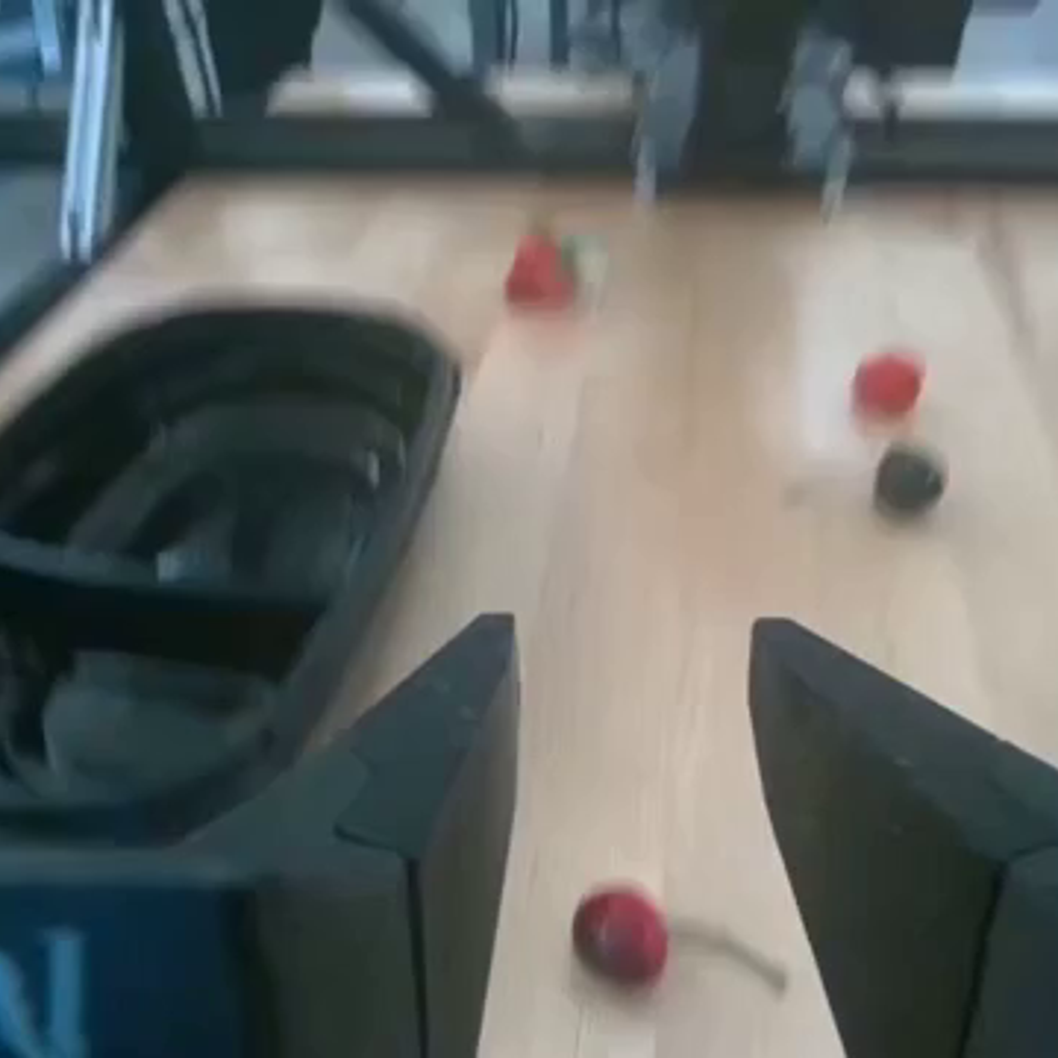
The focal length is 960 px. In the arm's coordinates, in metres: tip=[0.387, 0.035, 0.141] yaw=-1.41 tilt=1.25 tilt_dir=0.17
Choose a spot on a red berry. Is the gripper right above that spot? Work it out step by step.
Red berry: at (618, 927)
Spot straight below the gripper: below the image
Error right in the image: about 0.003 m
Error up in the image: about 0.046 m
Image right, in the arm's axes = (cos(yaw), sin(yaw)) = (cos(-1.41), sin(-1.41)) = (0.160, -0.987)
Image up, in the arm's axes = (-sin(yaw), cos(yaw)) = (0.987, 0.160)
Move = error right * image right + error up * image up = 0.003 * (0.160, -0.987) + 0.046 * (0.987, 0.160) = (0.046, 0.004) m
New position = tip + move = (0.387, 0.035) + (0.046, 0.004) = (0.433, 0.039) m
Distance to move = sqrt(0.046^2 + 0.004^2) = 0.046 m
Lined up (within 0.02 m)? 0.046 >= 0.02, so no
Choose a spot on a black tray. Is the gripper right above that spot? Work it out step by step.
Black tray: at (72, 674)
Spot straight below the gripper: below the image
Error right in the image: about -0.167 m
Error up in the image: about 0.137 m
Image right, in the arm's axes = (cos(yaw), sin(yaw)) = (cos(-1.41), sin(-1.41)) = (0.160, -0.987)
Image up, in the arm's axes = (-sin(yaw), cos(yaw)) = (0.987, 0.160)
Move = error right * image right + error up * image up = -0.167 * (0.160, -0.987) + 0.137 * (0.987, 0.160) = (0.108, 0.187) m
New position = tip + move = (0.387, 0.035) + (0.108, 0.187) = (0.495, 0.222) m
Distance to move = sqrt(0.108^2 + 0.187^2) = 0.216 m
Lined up (within 0.02 m)? 0.216 >= 0.02, so no
